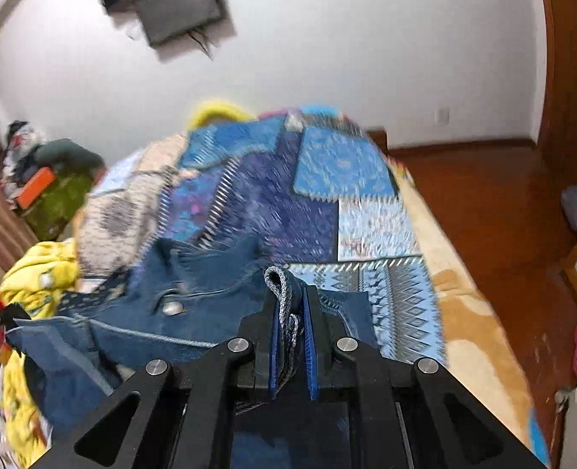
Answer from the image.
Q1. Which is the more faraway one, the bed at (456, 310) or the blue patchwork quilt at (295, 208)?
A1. The blue patchwork quilt is more distant.

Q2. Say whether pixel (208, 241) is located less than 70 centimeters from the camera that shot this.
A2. Yes

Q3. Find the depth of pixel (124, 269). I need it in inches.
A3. Maybe 17.7 inches.

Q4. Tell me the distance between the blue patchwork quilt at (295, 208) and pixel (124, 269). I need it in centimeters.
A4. I get 35.8 centimeters.

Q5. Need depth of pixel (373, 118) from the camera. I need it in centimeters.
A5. 127.3 centimeters from the camera.

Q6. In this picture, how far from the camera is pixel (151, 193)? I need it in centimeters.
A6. Approximately 52.5 centimeters.

